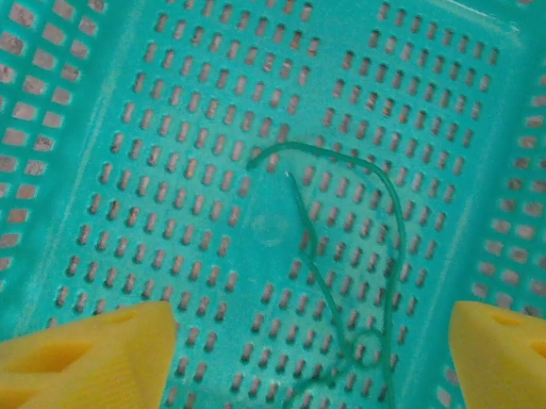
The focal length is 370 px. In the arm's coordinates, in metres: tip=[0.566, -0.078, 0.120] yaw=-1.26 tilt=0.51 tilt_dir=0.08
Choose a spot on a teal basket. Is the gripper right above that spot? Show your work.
Teal basket: at (449, 72)
Going straight down, the gripper lands at: (289, 265)
Gap right in the picture ≈ 0.081 m
Gap up in the picture ≈ 0.096 m
Picture right, in the arm's axes = (cos(yaw), sin(yaw)) = (cos(-1.26), sin(-1.26)) = (0.306, -0.952)
Picture up, in the arm's axes = (-sin(yaw), cos(yaw)) = (0.952, 0.306)
Move = gap right × picture right + gap up × picture up = 0.081 × (0.306, -0.952) + 0.096 × (0.952, 0.306) = (0.116, -0.048) m
Goal = tip + move = (0.566, -0.078) + (0.116, -0.048) = (0.682, -0.126) m
Distance to move = √(0.116² + (-0.048)²) = 0.126 m
Lined up (within 0.02 m)? 0.126 ≥ 0.02, so no
